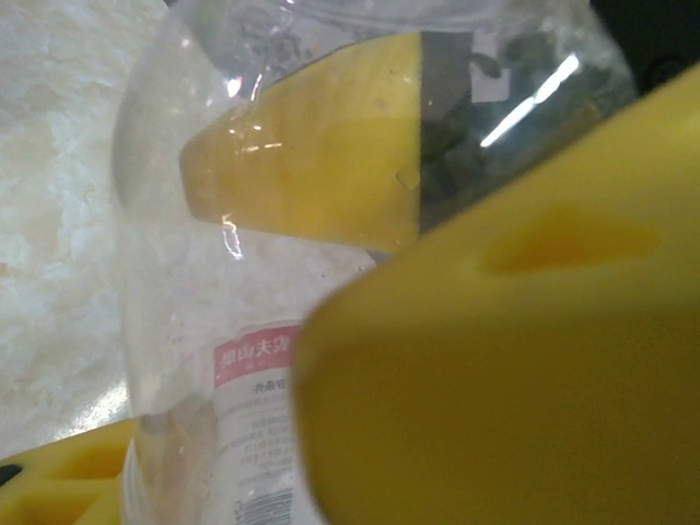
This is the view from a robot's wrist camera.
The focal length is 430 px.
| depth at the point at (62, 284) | 0.331 metres |
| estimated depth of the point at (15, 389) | 0.283 metres |
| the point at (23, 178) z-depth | 0.346 metres |
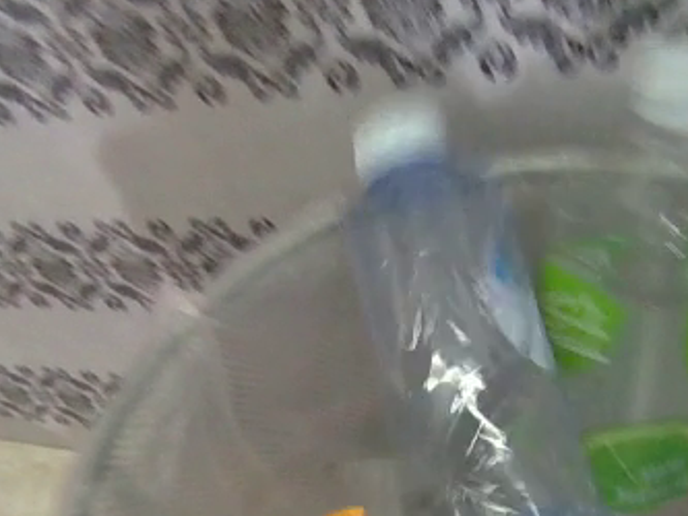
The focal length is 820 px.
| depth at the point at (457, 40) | 0.307 metres |
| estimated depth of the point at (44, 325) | 0.517 metres |
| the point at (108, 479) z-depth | 0.247 metres |
